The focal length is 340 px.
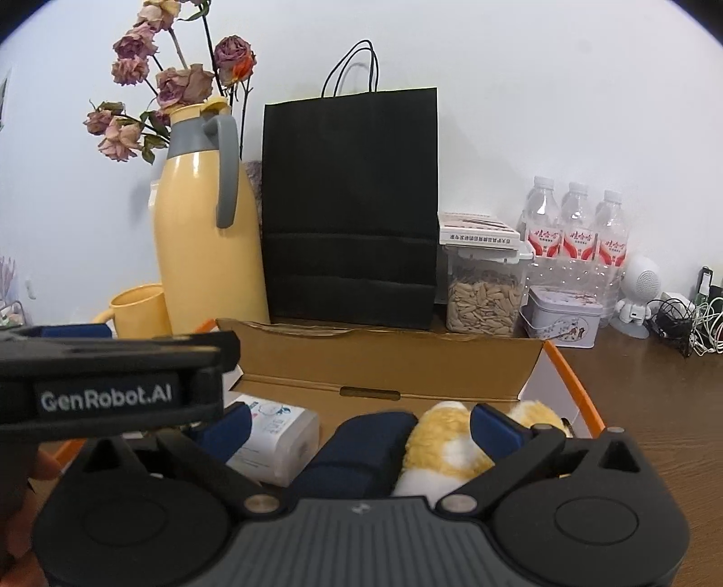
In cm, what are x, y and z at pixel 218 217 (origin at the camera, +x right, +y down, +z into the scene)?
(-15.6, -11.7, 32.6)

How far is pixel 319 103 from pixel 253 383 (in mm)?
376

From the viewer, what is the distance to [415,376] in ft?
1.017

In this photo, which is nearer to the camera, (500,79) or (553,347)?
(553,347)

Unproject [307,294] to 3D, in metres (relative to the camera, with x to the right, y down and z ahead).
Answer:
(-0.081, -0.047, 0.492)

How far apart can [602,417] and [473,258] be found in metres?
0.240

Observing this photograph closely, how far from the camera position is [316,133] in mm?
405

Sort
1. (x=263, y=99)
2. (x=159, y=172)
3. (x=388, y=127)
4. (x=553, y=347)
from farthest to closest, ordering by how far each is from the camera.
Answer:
(x=159, y=172), (x=263, y=99), (x=388, y=127), (x=553, y=347)

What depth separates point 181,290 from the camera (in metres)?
0.360

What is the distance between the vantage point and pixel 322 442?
26.6 centimetres

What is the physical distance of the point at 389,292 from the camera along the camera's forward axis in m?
0.458

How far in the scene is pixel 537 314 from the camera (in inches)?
16.10

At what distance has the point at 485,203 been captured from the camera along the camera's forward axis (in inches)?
19.12

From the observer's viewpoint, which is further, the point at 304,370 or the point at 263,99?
the point at 263,99

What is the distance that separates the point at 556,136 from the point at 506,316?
31.4cm

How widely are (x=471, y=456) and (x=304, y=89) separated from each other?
584 millimetres

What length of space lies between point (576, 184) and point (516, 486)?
0.524m

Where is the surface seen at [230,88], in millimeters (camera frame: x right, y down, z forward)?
(-150, -270, 291)

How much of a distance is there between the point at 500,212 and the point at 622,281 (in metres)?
0.245

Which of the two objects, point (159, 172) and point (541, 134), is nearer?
point (541, 134)

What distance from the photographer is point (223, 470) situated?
0.066 m

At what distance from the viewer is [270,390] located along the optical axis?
0.329 m

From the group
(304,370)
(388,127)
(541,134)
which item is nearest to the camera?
(304,370)
